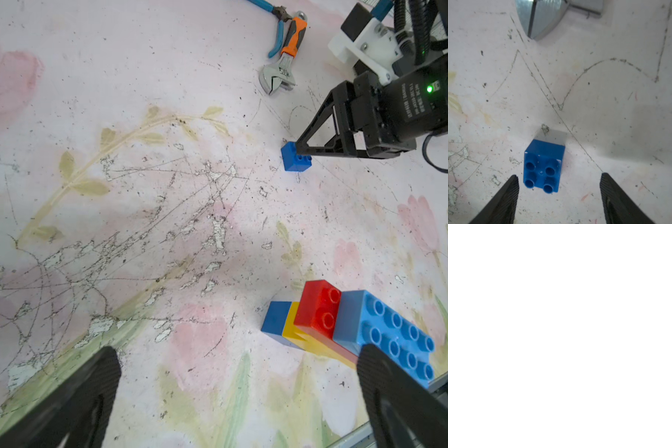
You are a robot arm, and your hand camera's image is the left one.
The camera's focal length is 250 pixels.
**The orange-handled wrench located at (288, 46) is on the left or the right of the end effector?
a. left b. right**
b.

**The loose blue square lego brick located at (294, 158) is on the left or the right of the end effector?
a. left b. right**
b.

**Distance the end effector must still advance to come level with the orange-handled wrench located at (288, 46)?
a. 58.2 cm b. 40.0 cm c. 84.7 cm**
b.

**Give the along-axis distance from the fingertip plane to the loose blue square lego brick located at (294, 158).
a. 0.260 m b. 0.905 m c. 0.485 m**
a.

